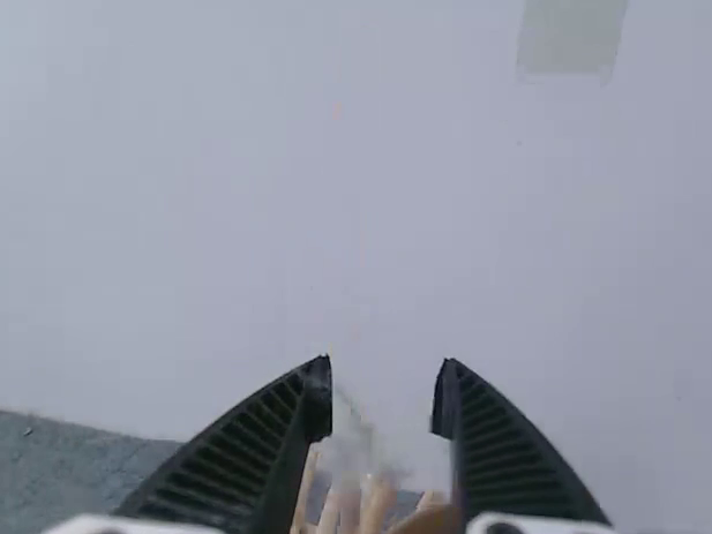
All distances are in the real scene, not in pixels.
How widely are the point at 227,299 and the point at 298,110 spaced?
164 mm

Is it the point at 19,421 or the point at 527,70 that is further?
the point at 19,421

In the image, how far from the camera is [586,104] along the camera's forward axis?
1.008 feet

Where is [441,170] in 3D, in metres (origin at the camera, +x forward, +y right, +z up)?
(0.344, 0.056, 0.064)

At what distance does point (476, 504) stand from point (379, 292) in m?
0.309

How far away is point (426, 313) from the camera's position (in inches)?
15.15

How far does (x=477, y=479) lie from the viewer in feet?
0.286

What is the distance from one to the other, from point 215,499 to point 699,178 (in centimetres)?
32.2

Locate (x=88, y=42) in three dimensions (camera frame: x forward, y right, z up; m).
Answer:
(0.371, -0.189, 0.159)

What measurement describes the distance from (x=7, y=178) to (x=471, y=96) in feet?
1.242

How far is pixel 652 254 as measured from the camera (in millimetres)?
324

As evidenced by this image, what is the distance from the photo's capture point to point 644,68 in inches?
11.60

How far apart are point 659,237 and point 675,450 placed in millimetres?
158

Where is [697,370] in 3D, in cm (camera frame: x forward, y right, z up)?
(33.9, 22.0, -6.7)

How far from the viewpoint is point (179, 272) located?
0.427 metres

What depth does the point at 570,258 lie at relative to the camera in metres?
0.341

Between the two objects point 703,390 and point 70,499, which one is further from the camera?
point 70,499

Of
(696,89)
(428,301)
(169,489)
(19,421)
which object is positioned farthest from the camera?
(19,421)

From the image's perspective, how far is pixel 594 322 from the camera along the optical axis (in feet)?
1.154

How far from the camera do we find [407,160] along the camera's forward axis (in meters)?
0.347

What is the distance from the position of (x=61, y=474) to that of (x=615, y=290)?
471mm

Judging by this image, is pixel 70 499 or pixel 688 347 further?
pixel 70 499

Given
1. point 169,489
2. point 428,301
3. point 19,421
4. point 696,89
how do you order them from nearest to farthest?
point 169,489 < point 696,89 < point 428,301 < point 19,421
